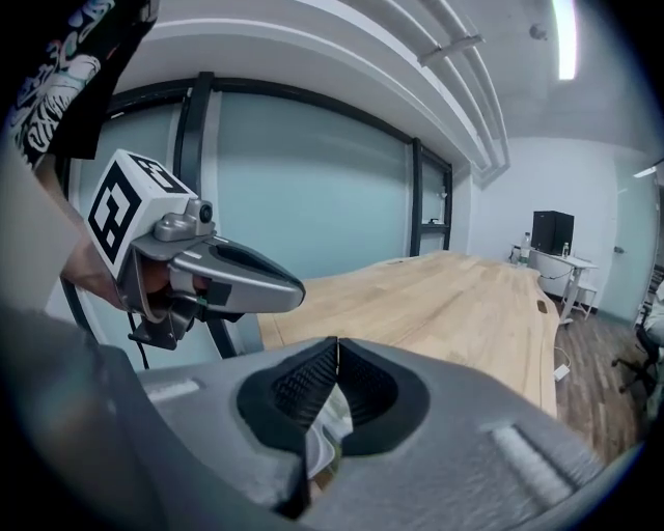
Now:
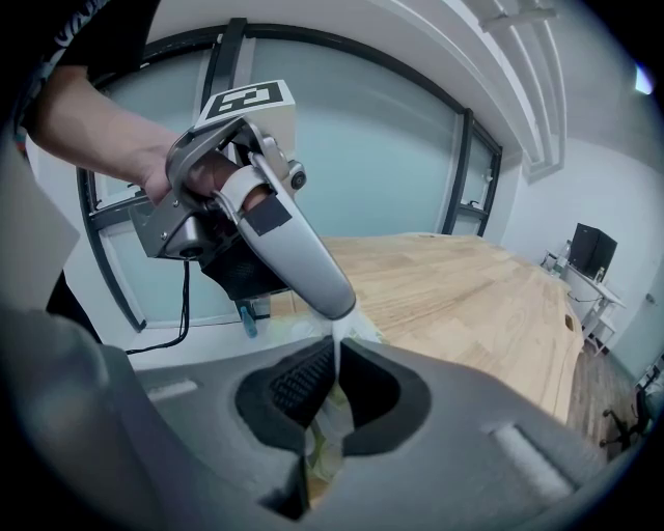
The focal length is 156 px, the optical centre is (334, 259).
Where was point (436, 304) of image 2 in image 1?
[410, 327]
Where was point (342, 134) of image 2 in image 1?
[306, 180]
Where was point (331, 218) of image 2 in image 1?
[305, 259]
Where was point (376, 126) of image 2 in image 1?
[335, 169]
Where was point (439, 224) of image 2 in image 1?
[406, 247]
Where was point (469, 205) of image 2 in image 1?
[430, 223]
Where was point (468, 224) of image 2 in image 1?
[433, 240]
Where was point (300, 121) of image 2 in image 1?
[266, 172]
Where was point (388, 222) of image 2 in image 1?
[359, 254]
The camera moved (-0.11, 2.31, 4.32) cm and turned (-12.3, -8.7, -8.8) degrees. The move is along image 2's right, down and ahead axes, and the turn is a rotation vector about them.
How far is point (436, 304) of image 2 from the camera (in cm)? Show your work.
Same point in image 1: (410, 327)
Lens distortion: too large to triangulate
Depth by eye ≈ 26.1 cm
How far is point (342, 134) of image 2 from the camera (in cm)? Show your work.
Same point in image 1: (306, 180)
Lens distortion: too large to triangulate
Depth by eye ≈ 74.0 cm
